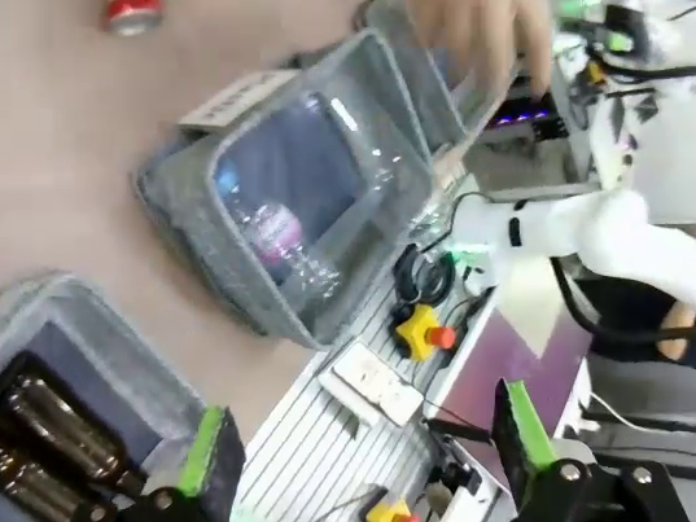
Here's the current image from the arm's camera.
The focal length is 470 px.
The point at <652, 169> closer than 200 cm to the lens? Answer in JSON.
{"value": false}
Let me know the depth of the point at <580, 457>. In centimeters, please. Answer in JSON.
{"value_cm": 9.6}
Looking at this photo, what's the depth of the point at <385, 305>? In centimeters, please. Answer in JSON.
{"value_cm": 84.6}
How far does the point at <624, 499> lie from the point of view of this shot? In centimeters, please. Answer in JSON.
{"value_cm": 8.2}
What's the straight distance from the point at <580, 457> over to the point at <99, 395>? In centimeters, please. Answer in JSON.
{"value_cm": 38.6}
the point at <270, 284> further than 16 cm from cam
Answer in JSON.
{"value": true}
